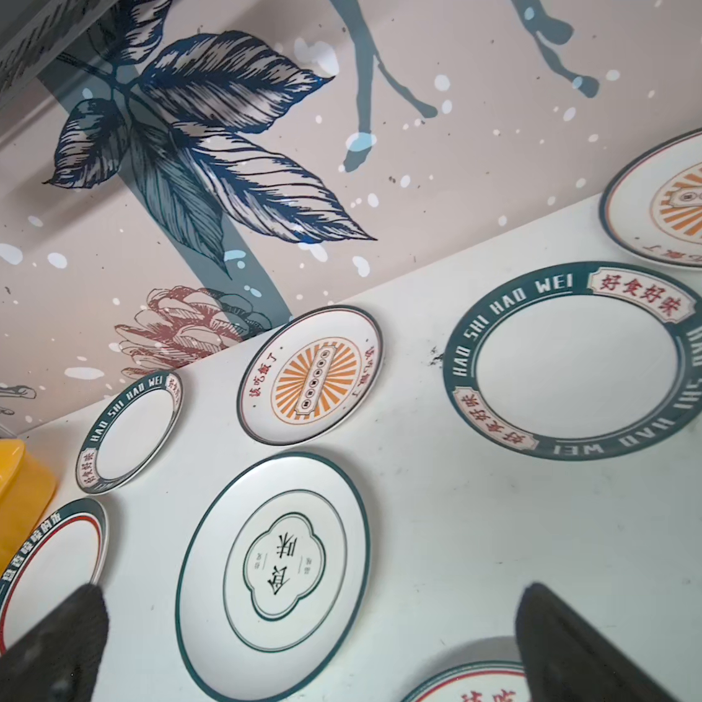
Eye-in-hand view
With respect to the gripper tips, the lateral displacement of the emblem plate located at <279, 574> is 2.4 cm to the left.
